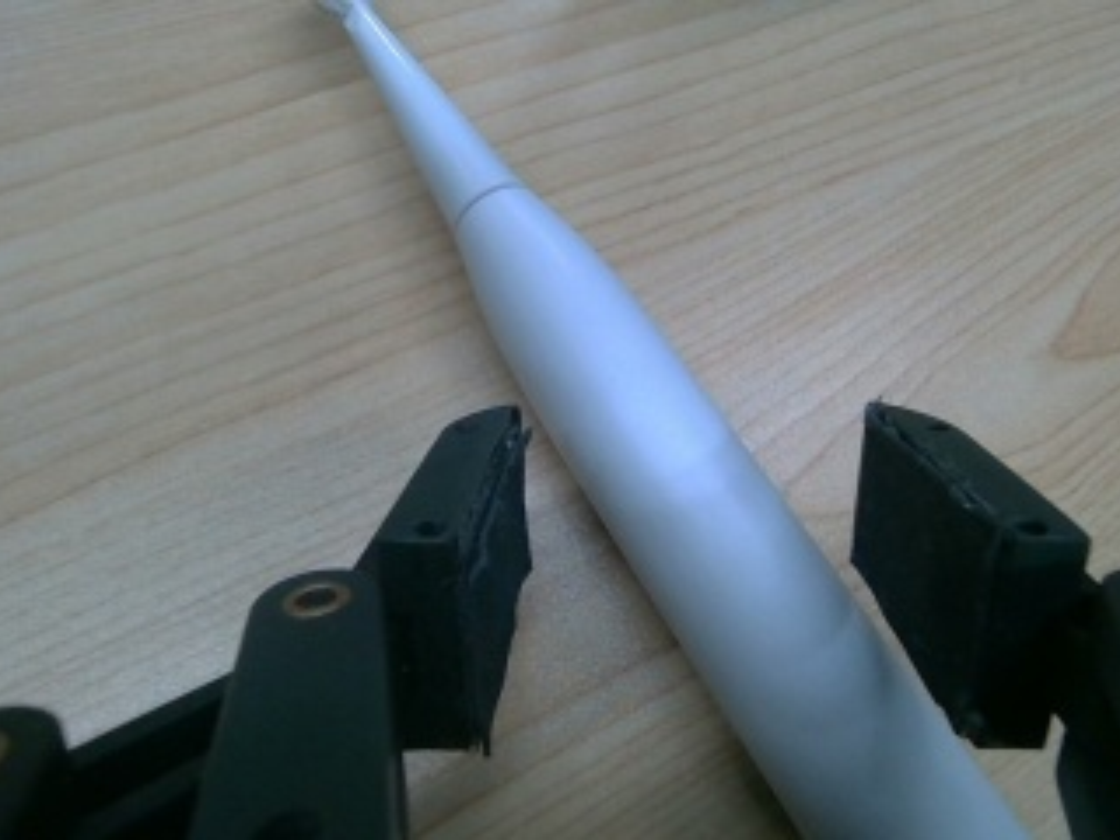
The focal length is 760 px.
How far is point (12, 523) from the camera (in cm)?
11.5
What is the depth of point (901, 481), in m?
0.09
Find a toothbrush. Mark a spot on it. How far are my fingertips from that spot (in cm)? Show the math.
Where the fingertips would meet: at (681, 463), depth ≈ 11.2 cm
Toothbrush: at (873, 775), depth ≈ 8.2 cm
Ahead = object depth - fingertip depth = 8.2 - 11.2 = -3.0 cm
Right of the fingertips ≈ 1.8 cm
Down from the fingertips ≈ 3.2 cm
Distance = √(ahead² + right² + down²) = √((-3.0)² + 1.8² + 3.2²) = 4.7 cm
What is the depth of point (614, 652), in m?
0.12
